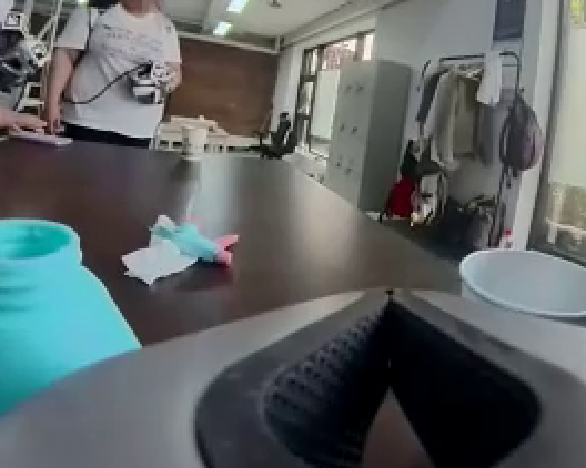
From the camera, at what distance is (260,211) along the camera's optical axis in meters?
0.581

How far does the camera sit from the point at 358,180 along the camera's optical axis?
318.3cm

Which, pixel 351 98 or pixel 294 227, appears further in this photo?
pixel 351 98

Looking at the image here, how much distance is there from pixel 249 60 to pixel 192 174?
5452mm

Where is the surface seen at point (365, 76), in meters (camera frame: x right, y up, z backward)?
(0.672, 1.527, -2.977)

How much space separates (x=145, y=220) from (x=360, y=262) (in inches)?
11.51

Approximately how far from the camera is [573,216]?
189.6 centimetres

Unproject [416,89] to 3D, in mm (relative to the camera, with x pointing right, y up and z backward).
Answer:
(1158, 1351, -2837)

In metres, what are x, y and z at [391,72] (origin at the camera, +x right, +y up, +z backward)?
(0.909, 1.520, -2.823)

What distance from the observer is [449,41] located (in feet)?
7.629

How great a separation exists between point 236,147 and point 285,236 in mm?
5640

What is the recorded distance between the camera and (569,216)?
1935 millimetres

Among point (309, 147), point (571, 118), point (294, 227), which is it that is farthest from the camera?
point (309, 147)

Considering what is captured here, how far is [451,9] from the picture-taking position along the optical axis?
2236 mm

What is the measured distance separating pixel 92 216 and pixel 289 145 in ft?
16.706

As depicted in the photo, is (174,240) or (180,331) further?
(174,240)

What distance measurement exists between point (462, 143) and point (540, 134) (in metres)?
0.536

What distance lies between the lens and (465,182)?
230.7cm

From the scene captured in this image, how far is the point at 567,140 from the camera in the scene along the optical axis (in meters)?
1.829

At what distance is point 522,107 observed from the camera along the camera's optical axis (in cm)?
163.3

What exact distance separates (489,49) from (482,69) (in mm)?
346

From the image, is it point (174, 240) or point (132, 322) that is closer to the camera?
point (132, 322)

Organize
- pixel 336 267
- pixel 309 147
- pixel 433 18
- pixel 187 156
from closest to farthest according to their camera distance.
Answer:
pixel 336 267
pixel 187 156
pixel 433 18
pixel 309 147
